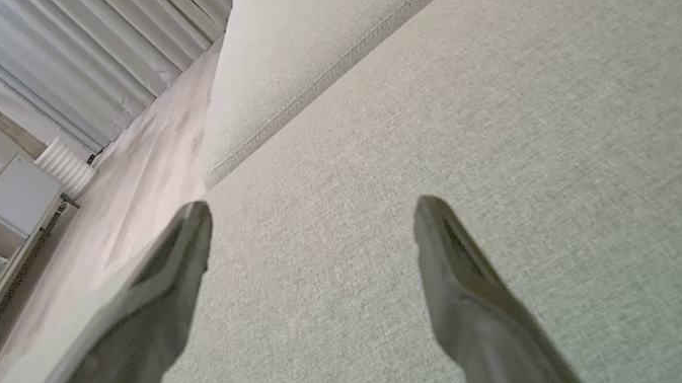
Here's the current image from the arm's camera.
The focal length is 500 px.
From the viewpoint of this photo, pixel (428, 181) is 25.5 cm away.
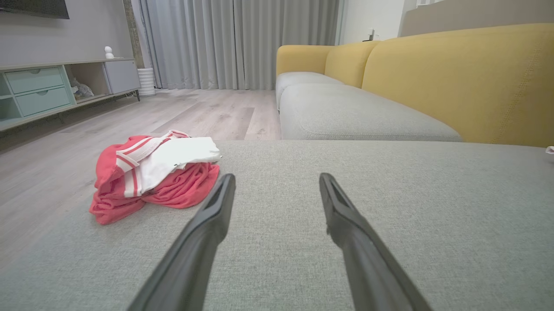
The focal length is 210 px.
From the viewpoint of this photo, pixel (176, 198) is 26.0 cm away.
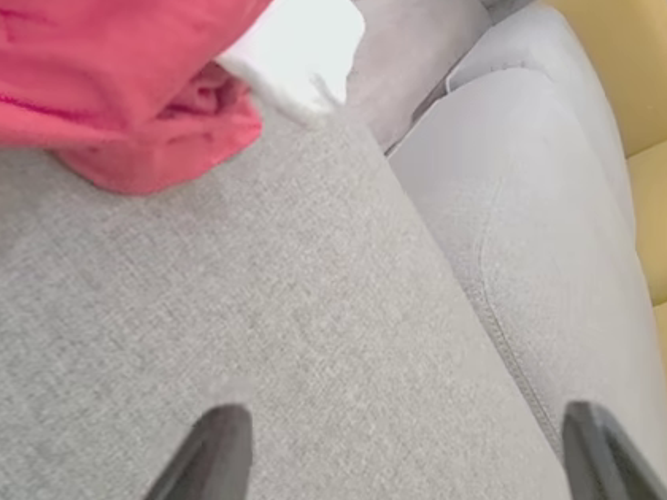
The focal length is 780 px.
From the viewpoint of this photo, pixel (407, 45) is 214.2 cm away.
